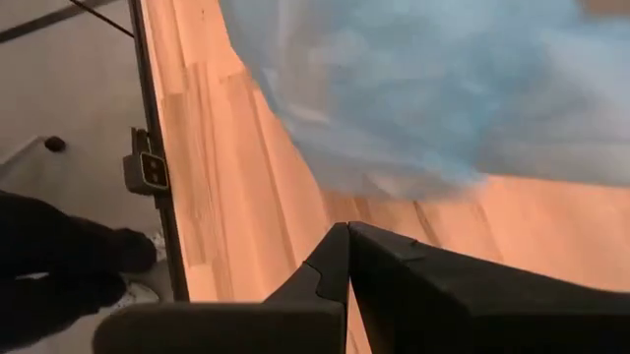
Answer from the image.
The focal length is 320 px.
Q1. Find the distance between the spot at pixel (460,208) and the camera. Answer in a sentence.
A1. Along the camera's viewing axis, the spot at pixel (460,208) is 14.3 inches out.

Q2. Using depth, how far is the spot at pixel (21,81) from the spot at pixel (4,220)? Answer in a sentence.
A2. The direct distance between the spot at pixel (21,81) and the spot at pixel (4,220) works out to 50.3 inches.

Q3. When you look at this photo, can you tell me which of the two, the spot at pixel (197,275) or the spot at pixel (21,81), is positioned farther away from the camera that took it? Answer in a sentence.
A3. Of the spot at pixel (197,275) and the spot at pixel (21,81), the camera is farther from the spot at pixel (21,81).

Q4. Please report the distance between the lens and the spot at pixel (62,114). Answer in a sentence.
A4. Along the camera's viewing axis, the spot at pixel (62,114) is 56.5 inches out.

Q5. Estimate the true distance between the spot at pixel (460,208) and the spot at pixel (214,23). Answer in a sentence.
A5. The actual distance between the spot at pixel (460,208) and the spot at pixel (214,23) is close to 16.7 inches.

